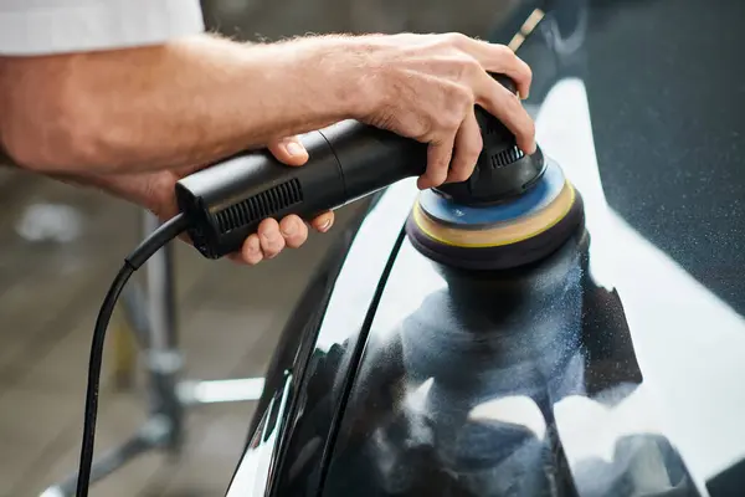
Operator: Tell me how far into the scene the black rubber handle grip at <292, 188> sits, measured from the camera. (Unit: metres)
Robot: roughly 1.32 m
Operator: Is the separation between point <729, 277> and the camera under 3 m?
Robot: yep
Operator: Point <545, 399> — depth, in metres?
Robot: roughly 1.18 m
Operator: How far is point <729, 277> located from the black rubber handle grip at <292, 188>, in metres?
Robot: roughly 0.39 m
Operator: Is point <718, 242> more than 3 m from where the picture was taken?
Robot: nope
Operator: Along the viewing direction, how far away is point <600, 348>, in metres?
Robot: roughly 1.21 m
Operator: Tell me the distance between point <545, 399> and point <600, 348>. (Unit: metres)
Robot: roughly 0.07 m
